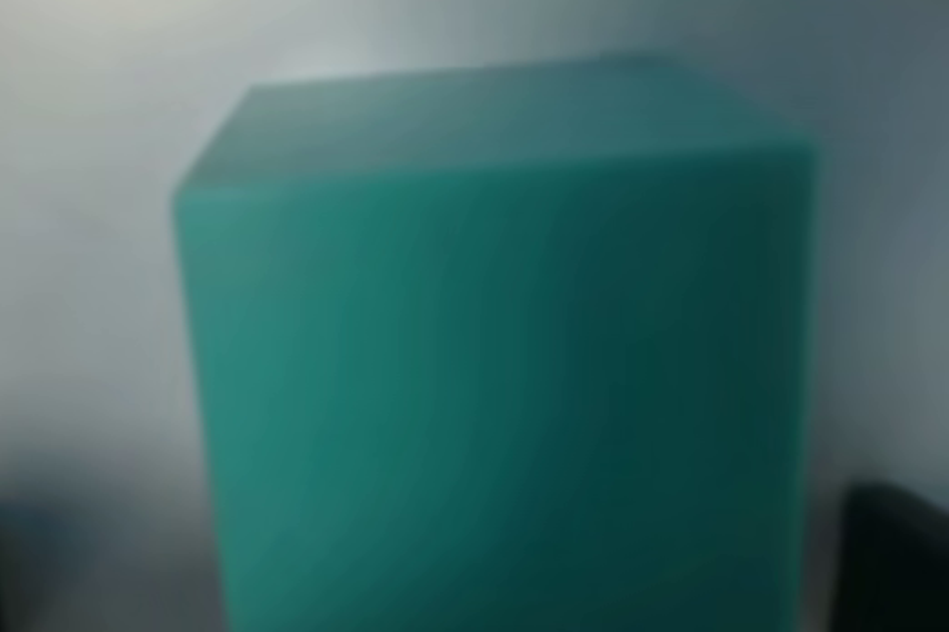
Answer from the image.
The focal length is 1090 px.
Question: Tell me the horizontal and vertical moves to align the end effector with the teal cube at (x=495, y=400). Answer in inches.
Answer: Aligning the claw with the teal cube at (x=495, y=400) in the gripper frame takes 0.2 inches right and 1.5 inches up.

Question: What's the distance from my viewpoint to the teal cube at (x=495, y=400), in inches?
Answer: In this image, the depth of the teal cube at (x=495, y=400) is roughly 2.9 inches.

